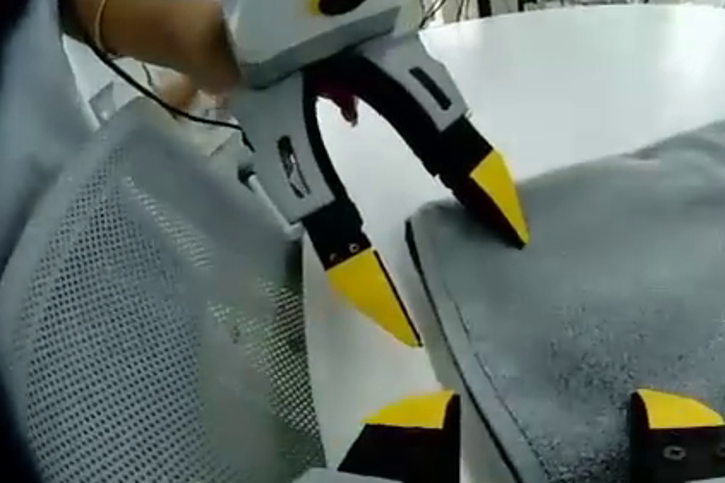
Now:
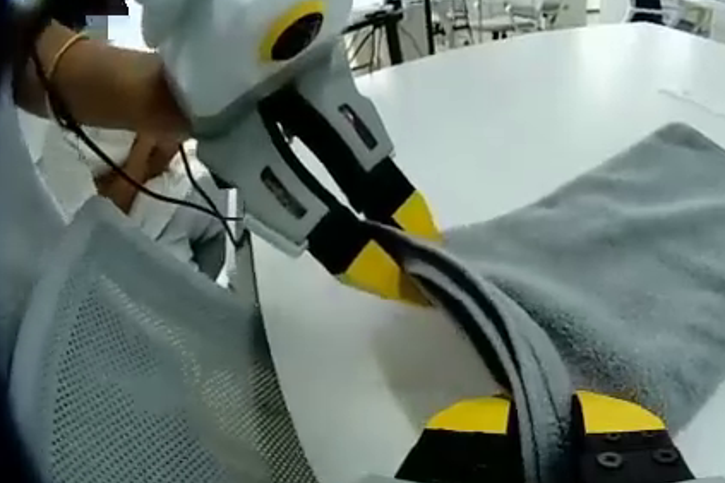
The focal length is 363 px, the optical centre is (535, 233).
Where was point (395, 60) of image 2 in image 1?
[483, 14]
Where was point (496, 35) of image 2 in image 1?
[588, 5]
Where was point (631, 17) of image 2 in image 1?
out of view
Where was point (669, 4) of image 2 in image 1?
out of view
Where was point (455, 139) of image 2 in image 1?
[539, 89]
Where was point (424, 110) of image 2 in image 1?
[509, 60]
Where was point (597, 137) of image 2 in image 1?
[689, 106]
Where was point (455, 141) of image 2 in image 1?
[539, 90]
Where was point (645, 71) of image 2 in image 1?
out of view
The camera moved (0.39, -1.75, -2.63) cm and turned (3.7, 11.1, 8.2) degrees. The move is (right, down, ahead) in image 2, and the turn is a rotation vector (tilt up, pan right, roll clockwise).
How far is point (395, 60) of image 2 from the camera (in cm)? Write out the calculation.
Match in image 1: (483, 14)
Lens distortion: too large to triangulate
Depth ~ 84.6 cm
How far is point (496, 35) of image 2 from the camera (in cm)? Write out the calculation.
Match in image 1: (588, 5)
Lens distortion: too large to triangulate
Depth ~ 288.6 cm
